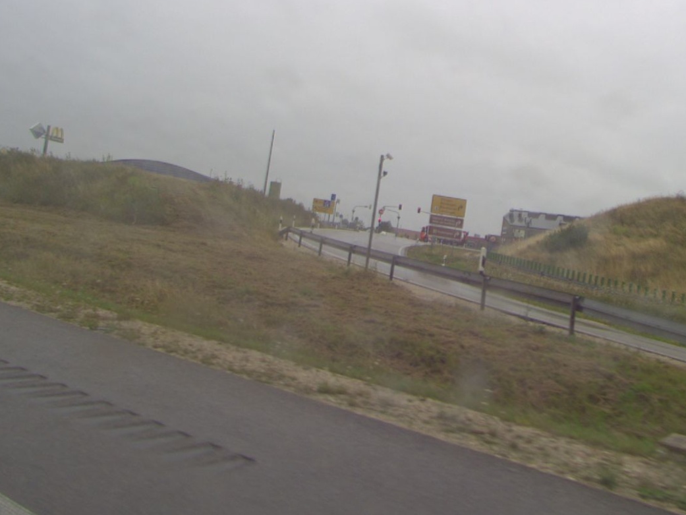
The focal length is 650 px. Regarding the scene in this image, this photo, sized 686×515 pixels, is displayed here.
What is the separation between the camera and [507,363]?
9.03 metres

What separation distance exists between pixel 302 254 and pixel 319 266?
14.9ft

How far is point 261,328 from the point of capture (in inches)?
428

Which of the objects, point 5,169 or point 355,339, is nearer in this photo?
point 355,339

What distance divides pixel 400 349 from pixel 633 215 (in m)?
65.5

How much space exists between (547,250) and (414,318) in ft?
186

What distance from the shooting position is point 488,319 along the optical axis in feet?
43.7

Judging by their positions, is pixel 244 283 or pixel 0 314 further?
pixel 244 283

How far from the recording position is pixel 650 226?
2518 inches

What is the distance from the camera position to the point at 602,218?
2711 inches

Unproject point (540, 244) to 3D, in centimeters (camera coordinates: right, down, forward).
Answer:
(2080, -127, 6661)

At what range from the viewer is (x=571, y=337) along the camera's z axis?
1176cm

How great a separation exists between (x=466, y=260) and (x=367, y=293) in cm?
3375

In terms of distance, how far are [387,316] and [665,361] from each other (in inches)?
182

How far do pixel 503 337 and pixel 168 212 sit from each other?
23.4 meters

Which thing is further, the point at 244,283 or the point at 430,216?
the point at 430,216

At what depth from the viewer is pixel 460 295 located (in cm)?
1837

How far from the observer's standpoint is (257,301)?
40.9 ft

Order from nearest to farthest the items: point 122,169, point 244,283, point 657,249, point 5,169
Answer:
point 244,283 < point 122,169 < point 5,169 < point 657,249

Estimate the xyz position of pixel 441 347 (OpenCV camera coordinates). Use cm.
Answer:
(149, 130, 968)

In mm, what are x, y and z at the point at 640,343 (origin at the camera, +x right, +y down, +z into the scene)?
(6442, 1794, 13536)

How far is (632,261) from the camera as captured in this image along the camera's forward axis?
5505 centimetres

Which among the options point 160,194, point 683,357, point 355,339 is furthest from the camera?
point 160,194
